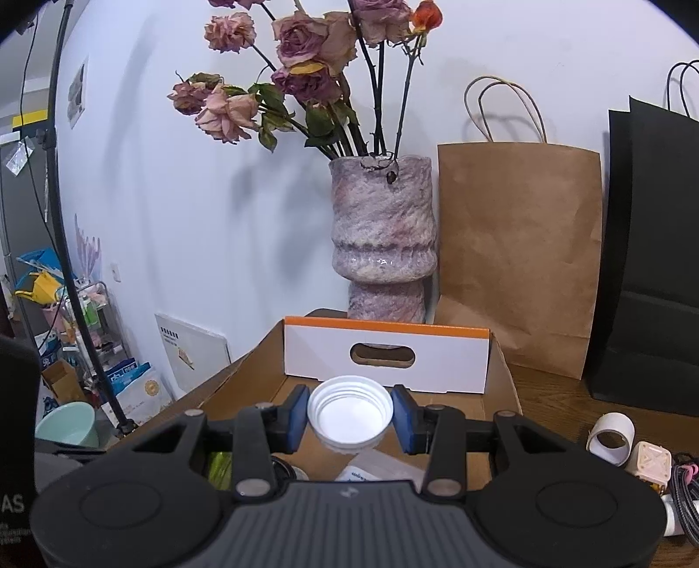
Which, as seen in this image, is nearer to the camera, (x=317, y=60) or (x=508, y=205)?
(x=317, y=60)

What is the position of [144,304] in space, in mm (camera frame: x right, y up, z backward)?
(-785, 36, -1058)

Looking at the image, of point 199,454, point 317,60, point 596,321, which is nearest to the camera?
point 199,454

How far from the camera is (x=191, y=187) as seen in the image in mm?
680

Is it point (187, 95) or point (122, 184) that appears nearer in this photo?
point (187, 95)

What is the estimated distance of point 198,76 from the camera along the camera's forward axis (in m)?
0.344

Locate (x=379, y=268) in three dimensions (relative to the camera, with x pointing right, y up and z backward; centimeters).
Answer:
(3.2, 5.1, -36.5)

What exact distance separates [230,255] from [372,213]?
0.453 meters

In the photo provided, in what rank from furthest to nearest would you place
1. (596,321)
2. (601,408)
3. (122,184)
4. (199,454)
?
1. (122,184)
2. (596,321)
3. (601,408)
4. (199,454)

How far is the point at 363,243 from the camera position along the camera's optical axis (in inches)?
14.11

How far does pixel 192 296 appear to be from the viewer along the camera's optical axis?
837 mm

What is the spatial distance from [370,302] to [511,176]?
0.231 meters

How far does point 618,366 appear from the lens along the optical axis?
0.851 ft

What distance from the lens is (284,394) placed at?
1.122ft

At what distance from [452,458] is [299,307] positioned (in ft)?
1.912

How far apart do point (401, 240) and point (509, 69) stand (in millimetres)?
282

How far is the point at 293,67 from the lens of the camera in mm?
229

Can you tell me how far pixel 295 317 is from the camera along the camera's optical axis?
0.351m

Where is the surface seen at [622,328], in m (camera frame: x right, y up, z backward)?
(0.280, -0.014, -0.249)

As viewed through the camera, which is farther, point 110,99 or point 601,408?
point 110,99

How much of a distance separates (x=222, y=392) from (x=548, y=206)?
1.228ft

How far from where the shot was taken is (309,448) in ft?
0.881
